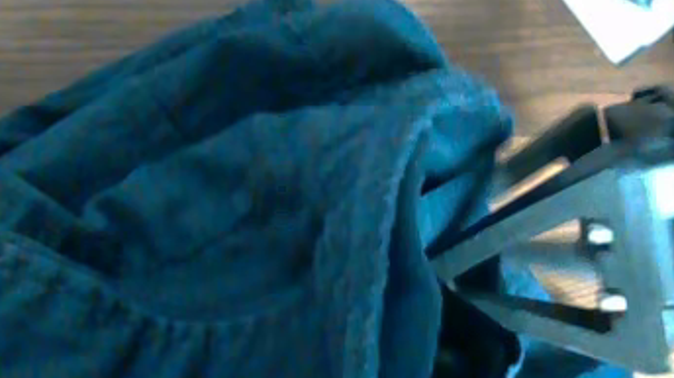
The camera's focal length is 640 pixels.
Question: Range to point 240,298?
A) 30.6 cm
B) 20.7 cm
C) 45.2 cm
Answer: B)

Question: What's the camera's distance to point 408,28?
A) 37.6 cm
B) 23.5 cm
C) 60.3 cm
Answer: B)

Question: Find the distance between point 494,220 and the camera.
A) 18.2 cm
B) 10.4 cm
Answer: A)

